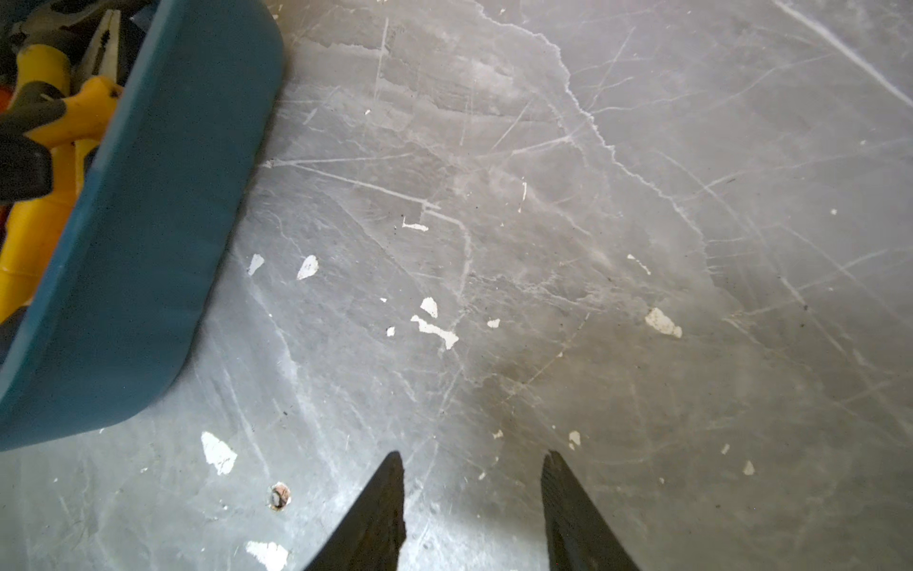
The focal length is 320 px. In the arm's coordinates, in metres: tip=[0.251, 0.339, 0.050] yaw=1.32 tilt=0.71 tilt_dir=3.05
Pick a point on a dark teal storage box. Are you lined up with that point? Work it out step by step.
Dark teal storage box: at (100, 348)
Where the gripper would land if lowered straight down: (482, 440)
Gap right in the picture ≈ -0.131 m
Gap up in the picture ≈ 0.032 m
Picture right, in the arm's axes = (cos(yaw), sin(yaw)) = (cos(1.32), sin(1.32)) = (0.248, 0.969)
Picture up, in the arm's axes = (-sin(yaw), cos(yaw)) = (-0.969, 0.248)
Move = gap right × picture right + gap up × picture up = -0.131 × (0.248, 0.969) + 0.032 × (-0.969, 0.248) = (-0.063, -0.119) m
New position = tip + move = (0.251, 0.339) + (-0.063, -0.119) = (0.188, 0.220) m
Distance to move = √((-0.063)² + (-0.119)²) = 0.135 m
Lined up (within 0.02 m)? 0.135 ≥ 0.02, so no
